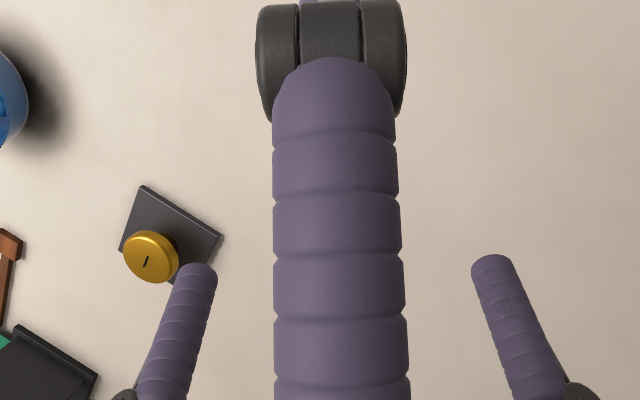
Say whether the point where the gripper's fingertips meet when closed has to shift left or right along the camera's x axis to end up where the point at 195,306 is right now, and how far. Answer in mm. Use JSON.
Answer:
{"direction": "left", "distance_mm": 45}

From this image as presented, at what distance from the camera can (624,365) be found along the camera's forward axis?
40.2 cm

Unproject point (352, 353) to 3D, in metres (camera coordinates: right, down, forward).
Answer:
(0.003, 0.014, 0.039)

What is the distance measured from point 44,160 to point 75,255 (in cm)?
12.6

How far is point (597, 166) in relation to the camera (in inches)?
13.21

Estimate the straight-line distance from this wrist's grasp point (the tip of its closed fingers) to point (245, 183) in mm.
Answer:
308

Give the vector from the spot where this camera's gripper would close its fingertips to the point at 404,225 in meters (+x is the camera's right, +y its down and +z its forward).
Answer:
(0.072, 0.022, 0.269)

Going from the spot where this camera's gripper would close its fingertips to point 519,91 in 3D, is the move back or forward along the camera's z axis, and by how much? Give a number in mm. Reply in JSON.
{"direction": "forward", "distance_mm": 195}

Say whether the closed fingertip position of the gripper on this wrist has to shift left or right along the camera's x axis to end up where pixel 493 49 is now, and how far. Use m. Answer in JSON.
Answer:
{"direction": "right", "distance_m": 0.121}

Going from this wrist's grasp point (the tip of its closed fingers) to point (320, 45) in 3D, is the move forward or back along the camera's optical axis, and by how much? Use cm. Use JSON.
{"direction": "back", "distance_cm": 8.7}

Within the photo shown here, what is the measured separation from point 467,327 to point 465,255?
0.083m

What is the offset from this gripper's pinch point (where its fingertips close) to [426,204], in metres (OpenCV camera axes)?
(0.088, 0.003, 0.254)

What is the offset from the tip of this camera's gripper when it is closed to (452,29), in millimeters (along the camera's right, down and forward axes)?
(92, -127, 190)

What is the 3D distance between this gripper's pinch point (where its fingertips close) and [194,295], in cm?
5.4

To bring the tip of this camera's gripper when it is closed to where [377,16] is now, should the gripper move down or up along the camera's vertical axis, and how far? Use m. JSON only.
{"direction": "up", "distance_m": 0.021}

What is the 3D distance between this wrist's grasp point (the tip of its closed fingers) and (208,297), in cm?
5.3

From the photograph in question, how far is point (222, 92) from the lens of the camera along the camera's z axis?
395mm

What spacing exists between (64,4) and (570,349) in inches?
22.33

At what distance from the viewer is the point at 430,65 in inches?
13.28

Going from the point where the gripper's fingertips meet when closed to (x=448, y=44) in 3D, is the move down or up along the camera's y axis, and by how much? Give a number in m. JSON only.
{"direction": "up", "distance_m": 0.118}
